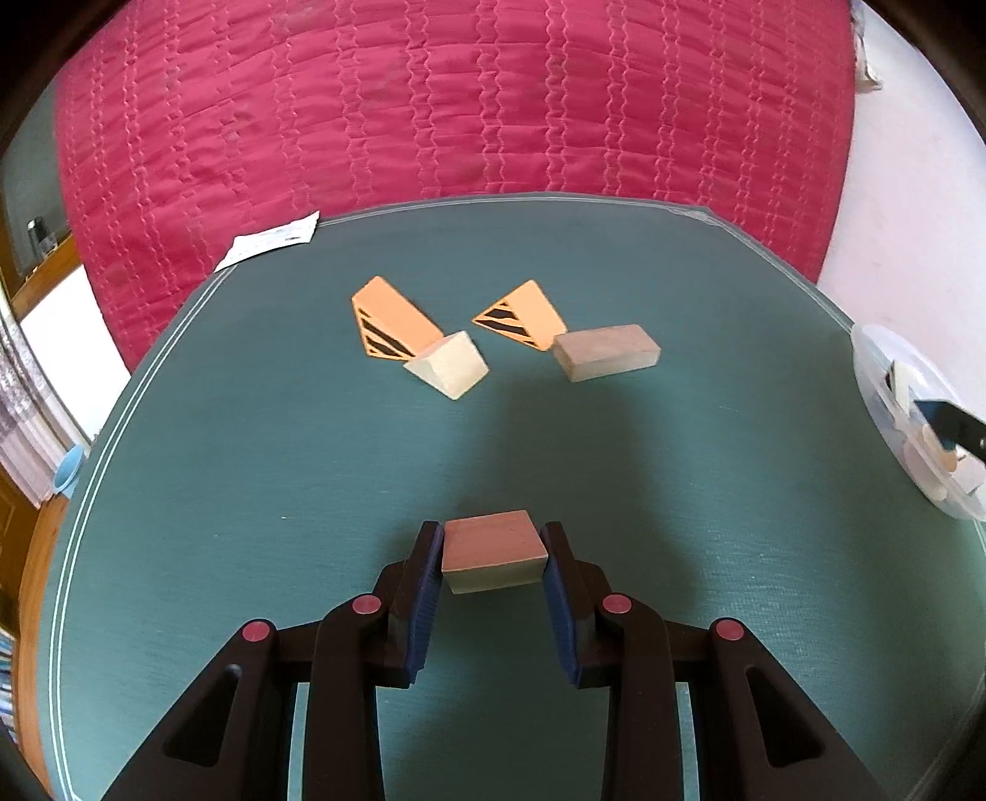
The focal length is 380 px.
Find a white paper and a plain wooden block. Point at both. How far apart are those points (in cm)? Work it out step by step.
White paper: pixel (296, 231), depth ≈ 41.1 cm
Plain wooden block: pixel (450, 365), depth ≈ 19.7 cm
Offset in the image plane ≈ 34.2 cm
Depth offset = 41.1 − 19.7 = 21.4 cm
Distance = √(offset in the image plane² + depth offset²) = √(34.2² + 21.4²) = 40.3 cm
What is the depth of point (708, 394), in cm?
20.3
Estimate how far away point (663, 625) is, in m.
0.068
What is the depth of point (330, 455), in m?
0.178
